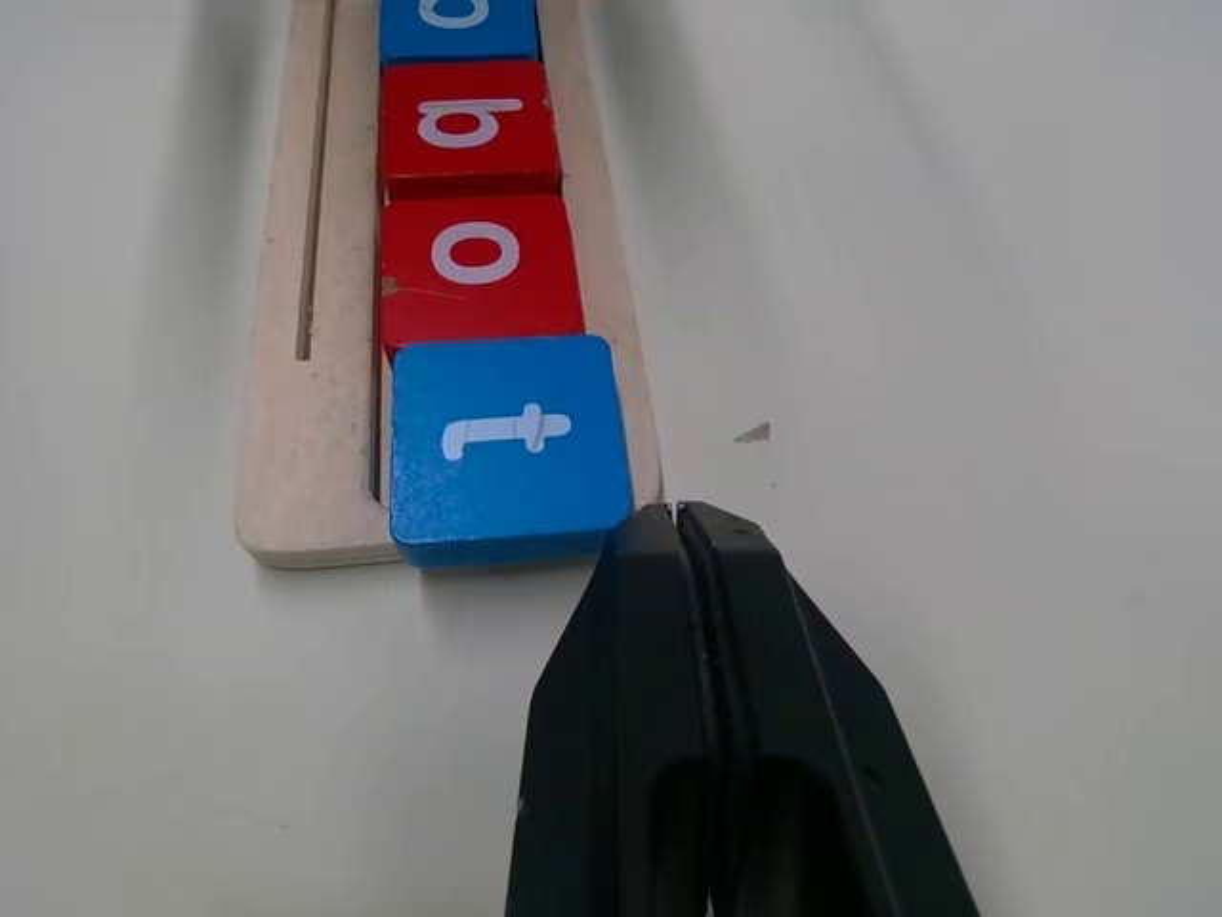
the red block at x=468, y=128 breadth ... 1.1 inches
distant one of the red block at x=468, y=128, the long light-wood tray ... the red block
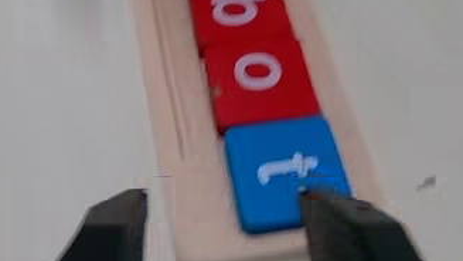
the red tile at x=258, y=77 breadth ... 1.1 inches
